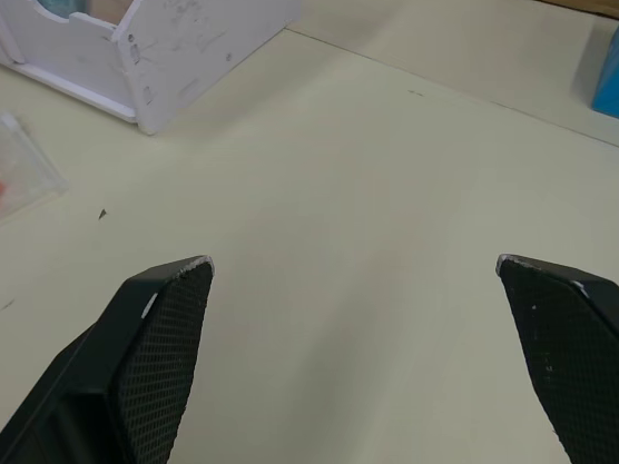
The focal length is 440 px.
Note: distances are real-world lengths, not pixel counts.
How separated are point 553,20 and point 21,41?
43.4 centimetres

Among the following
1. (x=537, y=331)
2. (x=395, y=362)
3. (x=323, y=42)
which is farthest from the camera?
(x=323, y=42)

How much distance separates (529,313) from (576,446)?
2.5cm

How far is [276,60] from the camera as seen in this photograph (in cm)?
33.6

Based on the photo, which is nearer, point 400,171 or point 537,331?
point 537,331

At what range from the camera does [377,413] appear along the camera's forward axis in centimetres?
18.1

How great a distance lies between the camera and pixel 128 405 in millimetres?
62

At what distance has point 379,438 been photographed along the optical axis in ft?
0.57

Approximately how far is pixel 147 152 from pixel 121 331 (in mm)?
228

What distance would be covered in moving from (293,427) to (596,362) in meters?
0.13

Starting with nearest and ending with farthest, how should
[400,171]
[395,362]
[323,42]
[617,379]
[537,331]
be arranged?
[617,379]
[537,331]
[395,362]
[400,171]
[323,42]

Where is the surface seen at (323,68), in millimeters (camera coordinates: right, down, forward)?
(10, -125, 332)

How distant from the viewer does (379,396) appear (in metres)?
0.18

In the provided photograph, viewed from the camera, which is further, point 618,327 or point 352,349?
point 352,349

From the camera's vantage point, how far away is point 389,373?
0.19m

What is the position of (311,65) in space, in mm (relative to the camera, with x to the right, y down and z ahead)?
(1, -129, 335)

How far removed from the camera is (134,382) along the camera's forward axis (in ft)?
0.21

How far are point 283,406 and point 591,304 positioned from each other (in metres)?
0.14

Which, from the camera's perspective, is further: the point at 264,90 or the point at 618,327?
the point at 264,90

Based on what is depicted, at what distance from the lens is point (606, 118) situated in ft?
1.01

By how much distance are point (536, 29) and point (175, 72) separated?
12.45 inches

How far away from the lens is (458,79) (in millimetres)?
330

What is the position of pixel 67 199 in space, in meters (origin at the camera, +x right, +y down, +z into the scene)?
(-0.137, -0.018, 0.247)
